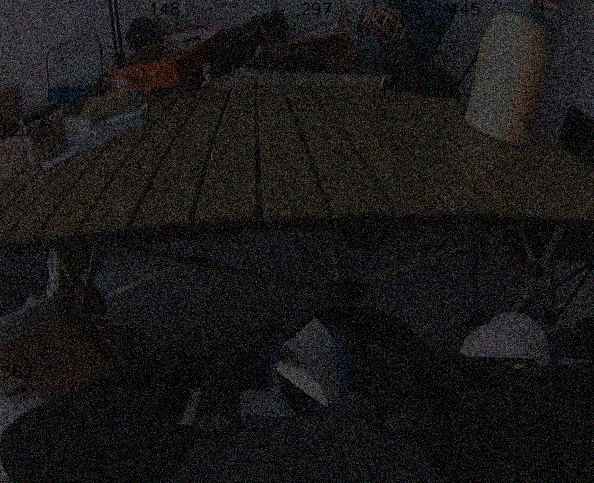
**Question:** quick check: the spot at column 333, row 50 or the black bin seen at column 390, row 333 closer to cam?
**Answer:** The black bin seen at column 390, row 333

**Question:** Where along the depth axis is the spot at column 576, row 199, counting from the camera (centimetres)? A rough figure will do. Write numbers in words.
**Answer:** Thirty-four centimetres

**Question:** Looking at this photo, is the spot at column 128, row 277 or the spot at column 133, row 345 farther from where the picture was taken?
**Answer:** The spot at column 128, row 277

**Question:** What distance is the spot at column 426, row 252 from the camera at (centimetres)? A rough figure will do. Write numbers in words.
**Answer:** One hundred centimetres

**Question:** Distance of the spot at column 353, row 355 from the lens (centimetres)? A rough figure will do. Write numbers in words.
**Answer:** Ten centimetres

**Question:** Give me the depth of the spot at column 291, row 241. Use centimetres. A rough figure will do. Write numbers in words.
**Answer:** One hundred three centimetres

